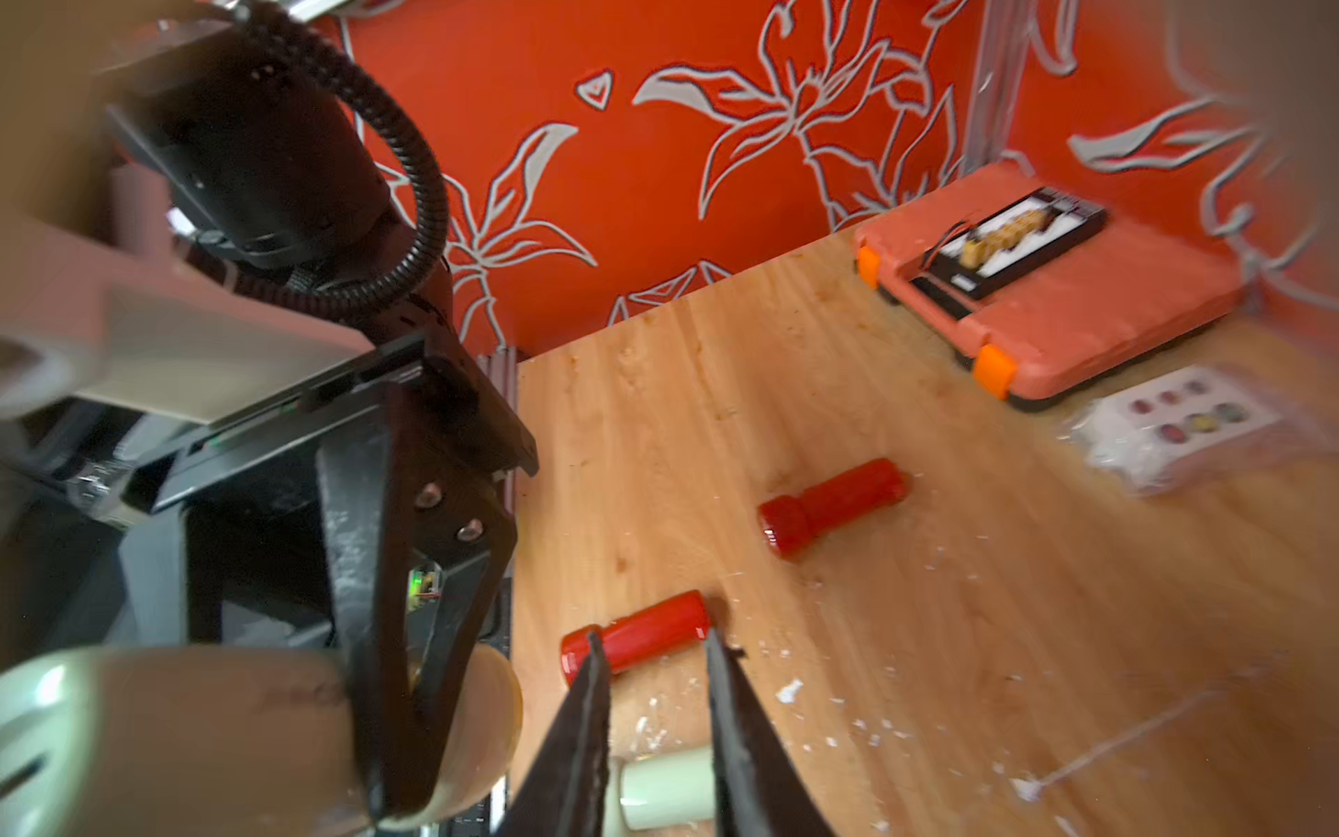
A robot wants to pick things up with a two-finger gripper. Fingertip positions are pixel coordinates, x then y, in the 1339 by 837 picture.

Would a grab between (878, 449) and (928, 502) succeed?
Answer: No

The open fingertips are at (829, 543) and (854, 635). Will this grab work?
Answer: No

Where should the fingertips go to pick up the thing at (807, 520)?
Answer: [[828, 472], [873, 541]]

